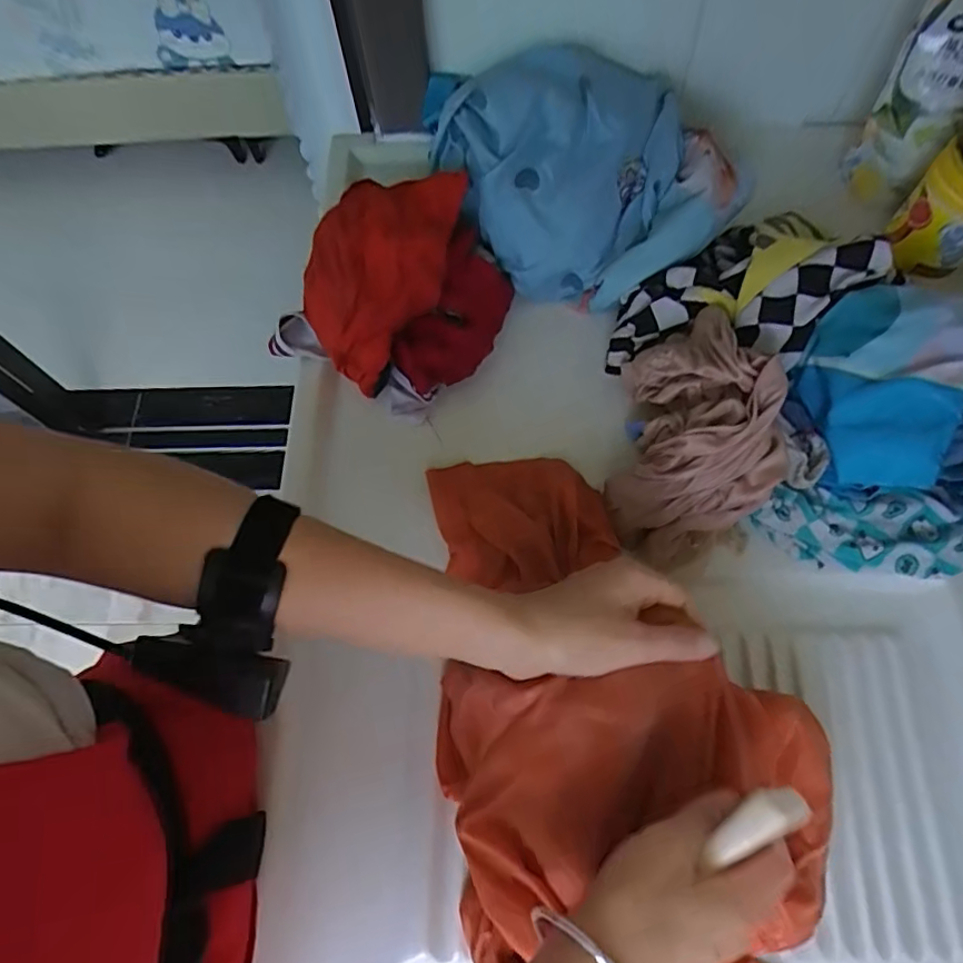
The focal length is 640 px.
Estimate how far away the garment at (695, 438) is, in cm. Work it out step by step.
Edges: (700, 311), (698, 555)
Actual span ≈ 16.8 cm
Apparent span = sqrt((700 - 698)^2 + (555 - 311)^2) = 244 px
Depth = focal length * actual span / apparent span = 640 * 16.8 / 244 = 44.1 cm
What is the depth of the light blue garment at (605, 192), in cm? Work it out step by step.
Edges: (436, 74), (606, 310)
Actual span ≈ 24.1 cm
Apparent span = sqrt((606 - 436)^2 + (310 - 74)^2) = 291 px
Depth = focal length * actual span / apparent span = 640 * 24.1 / 291 = 53.0 cm
